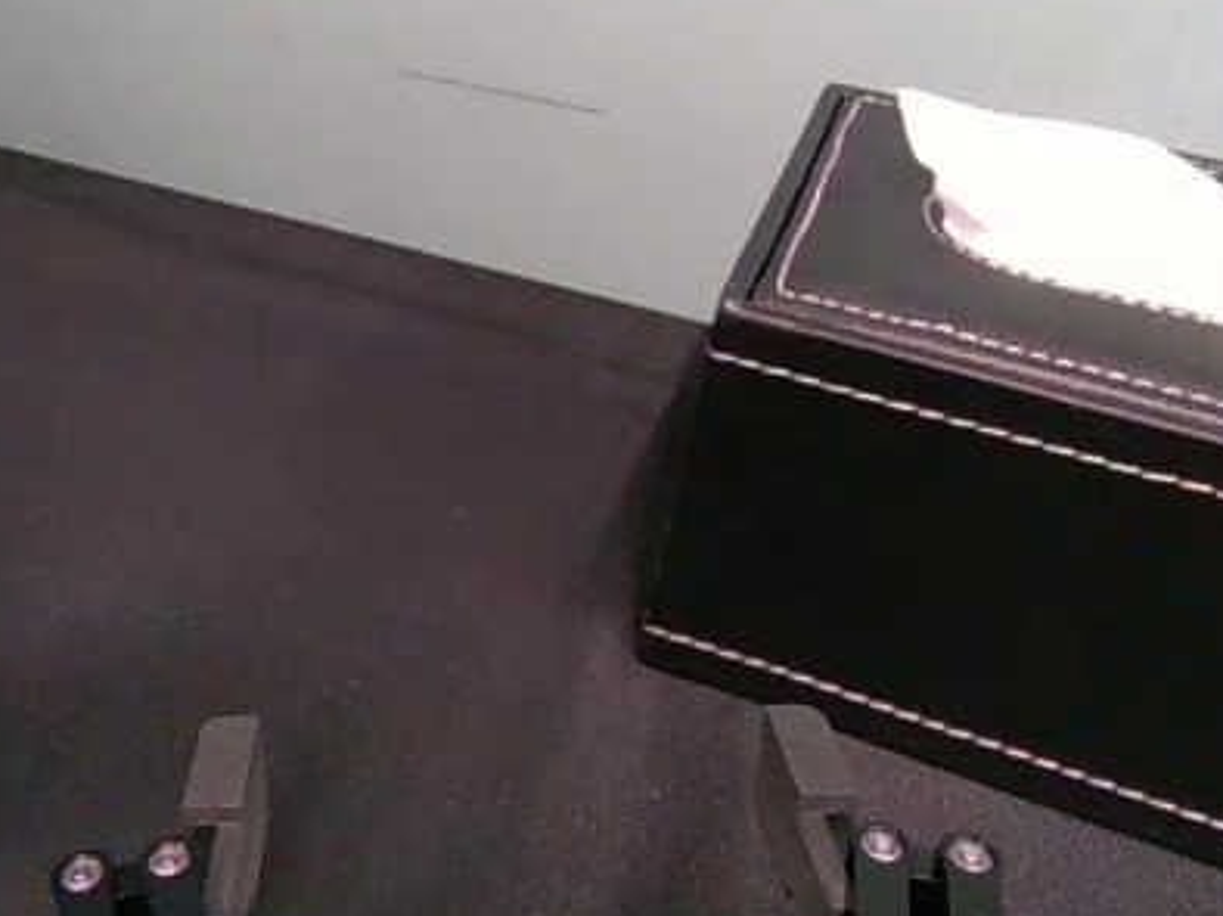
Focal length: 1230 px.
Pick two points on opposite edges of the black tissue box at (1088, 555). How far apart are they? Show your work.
Physical size ~ 10.1 cm
Edge pixels: (1005, 787), (1174, 316)
Size in pixels = sqrt((1174 - 1005)**2 + (787 - 316)**2) = 500 px
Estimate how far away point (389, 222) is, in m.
0.73
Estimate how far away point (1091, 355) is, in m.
0.21
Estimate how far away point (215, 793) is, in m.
0.16
